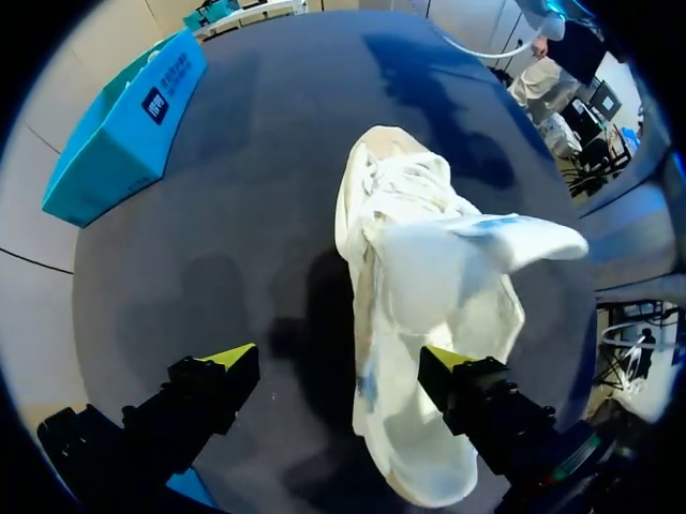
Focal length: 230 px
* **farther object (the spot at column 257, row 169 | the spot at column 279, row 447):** The spot at column 257, row 169.
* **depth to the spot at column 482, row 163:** 23 cm.
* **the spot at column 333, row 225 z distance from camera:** 21 cm.
